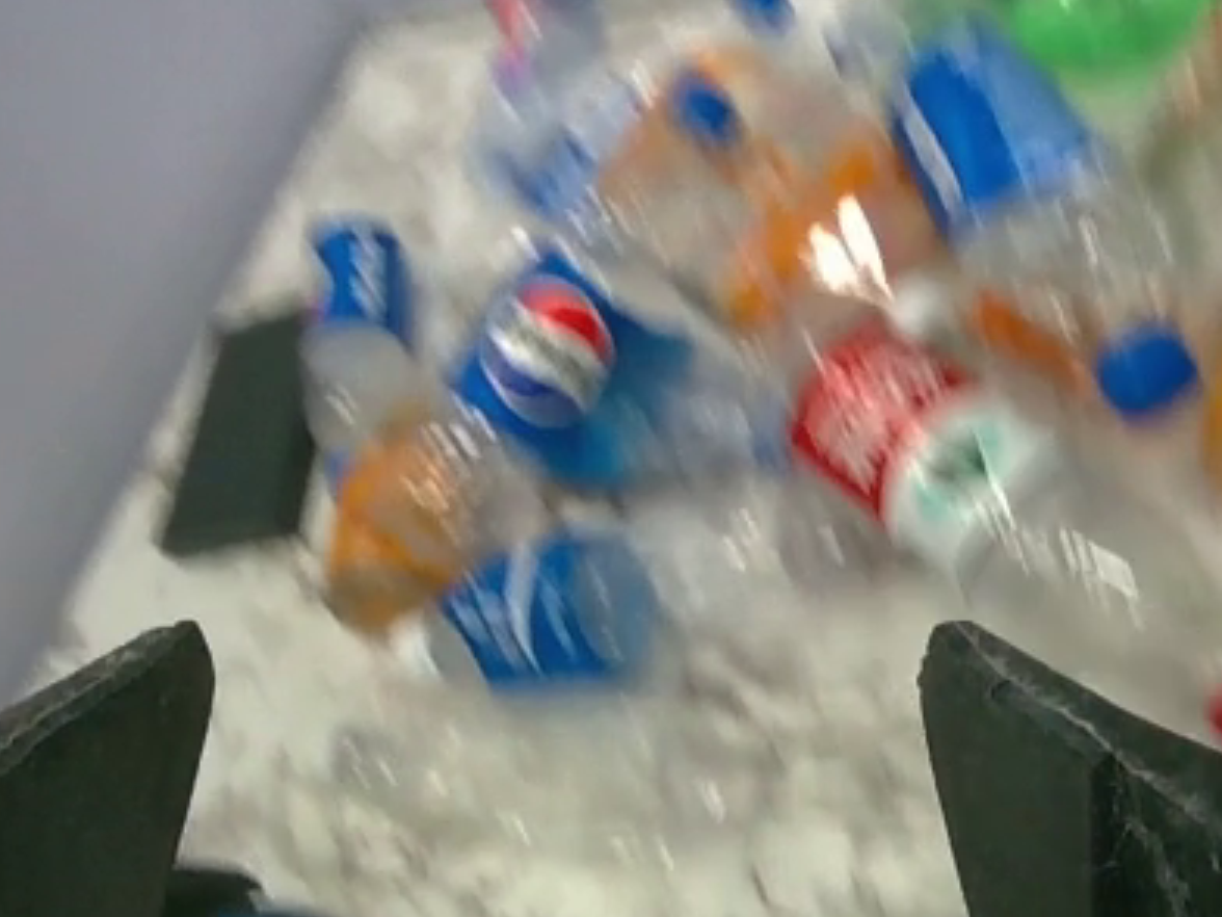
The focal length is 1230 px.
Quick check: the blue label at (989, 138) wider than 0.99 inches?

Yes.

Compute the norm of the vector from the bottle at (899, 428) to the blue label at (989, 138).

4.6 inches.

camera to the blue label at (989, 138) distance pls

17.5 inches.

